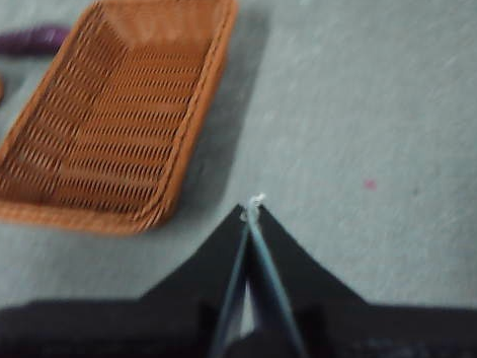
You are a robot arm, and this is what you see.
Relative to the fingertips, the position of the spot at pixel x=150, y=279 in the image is lower.
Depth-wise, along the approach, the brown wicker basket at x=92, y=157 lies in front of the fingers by 0.311 m.
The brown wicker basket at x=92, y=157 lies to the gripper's left.
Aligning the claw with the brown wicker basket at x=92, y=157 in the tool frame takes 0.166 m left and 0.129 m down.
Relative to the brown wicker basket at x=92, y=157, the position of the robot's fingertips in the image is lower.
